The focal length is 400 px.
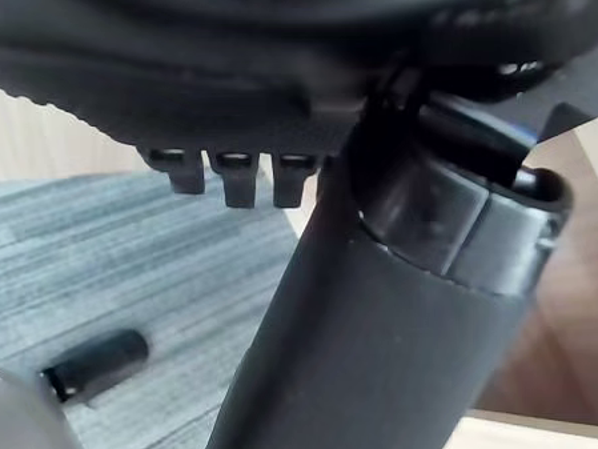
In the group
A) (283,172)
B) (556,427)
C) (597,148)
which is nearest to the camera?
(283,172)

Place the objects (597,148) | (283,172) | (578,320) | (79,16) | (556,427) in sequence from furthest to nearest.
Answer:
(578,320) > (556,427) > (597,148) > (283,172) > (79,16)

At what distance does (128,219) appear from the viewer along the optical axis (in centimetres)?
59.3

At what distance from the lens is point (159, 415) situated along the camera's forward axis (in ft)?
1.73

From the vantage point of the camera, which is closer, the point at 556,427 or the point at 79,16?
the point at 79,16

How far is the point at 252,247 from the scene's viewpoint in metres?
0.65

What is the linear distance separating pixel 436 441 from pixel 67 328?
1.906 ft

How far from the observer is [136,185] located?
61.1 cm

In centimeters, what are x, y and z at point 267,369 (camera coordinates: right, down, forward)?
(-0.5, 2.2, 5.9)

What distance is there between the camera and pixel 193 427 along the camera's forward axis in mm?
537

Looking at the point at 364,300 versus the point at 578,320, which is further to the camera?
the point at 578,320

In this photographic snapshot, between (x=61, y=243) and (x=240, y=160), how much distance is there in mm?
536

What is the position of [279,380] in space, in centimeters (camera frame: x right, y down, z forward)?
(-0.3, 2.3, 5.6)

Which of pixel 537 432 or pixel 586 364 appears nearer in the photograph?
pixel 537 432

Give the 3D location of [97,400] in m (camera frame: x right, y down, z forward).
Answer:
(-0.267, 0.233, 0.508)

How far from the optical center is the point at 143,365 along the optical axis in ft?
1.77

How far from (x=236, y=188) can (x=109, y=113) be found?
82 millimetres

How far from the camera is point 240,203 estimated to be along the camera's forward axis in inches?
6.54

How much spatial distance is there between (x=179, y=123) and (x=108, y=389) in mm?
557

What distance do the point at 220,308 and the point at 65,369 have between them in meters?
0.21

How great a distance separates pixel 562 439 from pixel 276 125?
0.42 metres

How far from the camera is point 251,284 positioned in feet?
2.07

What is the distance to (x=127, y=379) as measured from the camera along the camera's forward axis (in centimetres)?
52.7
